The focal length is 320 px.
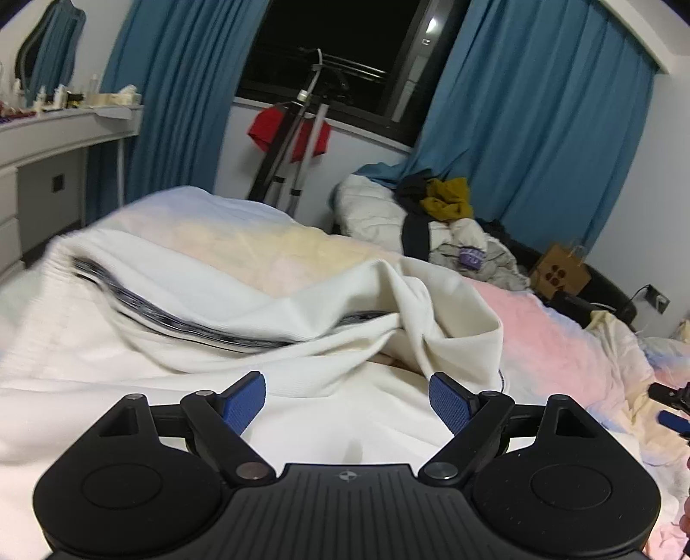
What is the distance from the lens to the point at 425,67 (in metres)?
1.54

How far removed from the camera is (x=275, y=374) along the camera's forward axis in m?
0.27

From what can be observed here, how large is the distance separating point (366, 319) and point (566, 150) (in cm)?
193.2

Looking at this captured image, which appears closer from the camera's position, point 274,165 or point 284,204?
point 274,165

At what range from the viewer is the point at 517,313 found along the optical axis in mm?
684

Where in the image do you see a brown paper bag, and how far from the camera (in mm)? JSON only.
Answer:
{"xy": [561, 274], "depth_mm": 1530}

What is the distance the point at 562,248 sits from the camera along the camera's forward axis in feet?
5.17

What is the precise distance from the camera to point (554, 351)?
639 mm

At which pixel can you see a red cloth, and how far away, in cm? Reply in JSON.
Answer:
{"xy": [267, 128], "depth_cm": 134.7}

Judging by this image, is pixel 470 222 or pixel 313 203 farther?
pixel 313 203

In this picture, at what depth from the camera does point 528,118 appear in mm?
1390

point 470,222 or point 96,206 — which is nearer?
point 470,222

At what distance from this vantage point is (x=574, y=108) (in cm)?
132.5

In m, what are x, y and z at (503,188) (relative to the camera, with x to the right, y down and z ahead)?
(0.894, -0.636, 1.624)

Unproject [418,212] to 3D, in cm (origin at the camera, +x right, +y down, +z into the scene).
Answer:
(30.4, -37.7, 134.4)

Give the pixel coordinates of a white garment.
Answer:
[224, 310]

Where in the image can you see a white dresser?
(52,142)

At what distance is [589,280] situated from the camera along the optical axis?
1447mm

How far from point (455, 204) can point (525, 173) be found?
0.70 meters

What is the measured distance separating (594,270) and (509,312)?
1.50m

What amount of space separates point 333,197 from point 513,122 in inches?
44.65
